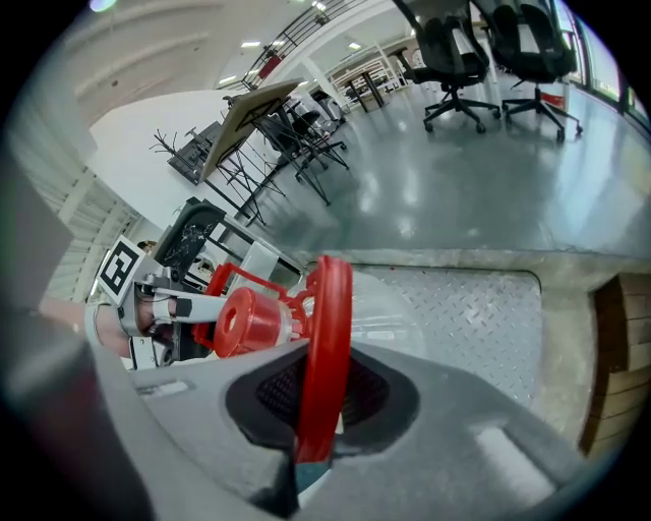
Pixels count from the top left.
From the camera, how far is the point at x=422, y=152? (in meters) Approximately 0.710 m.
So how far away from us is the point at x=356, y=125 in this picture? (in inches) I'd say 73.6 in.
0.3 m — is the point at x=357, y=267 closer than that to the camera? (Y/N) N
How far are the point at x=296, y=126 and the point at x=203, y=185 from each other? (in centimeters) About 210.1 cm.
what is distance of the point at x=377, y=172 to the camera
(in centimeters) Close to 84.6 cm.
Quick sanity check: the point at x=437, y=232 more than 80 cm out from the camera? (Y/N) N
